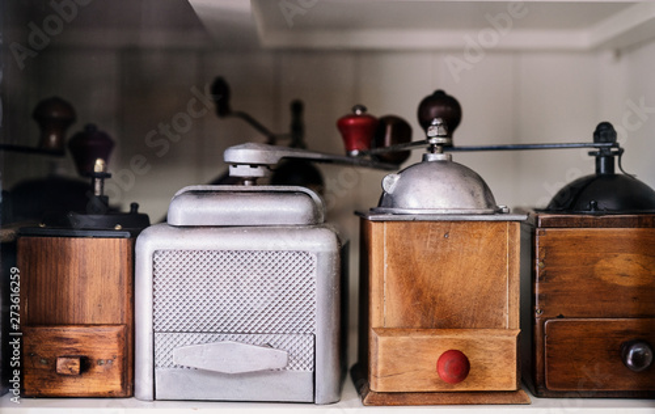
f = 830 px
camera depth of the spot at <85, 37>:
77.5 centimetres
distance camera to the metal crank handle seen at <487, 147>:
63.0 centimetres
range to the metal box body seen at <240, 312>:
54.7 centimetres
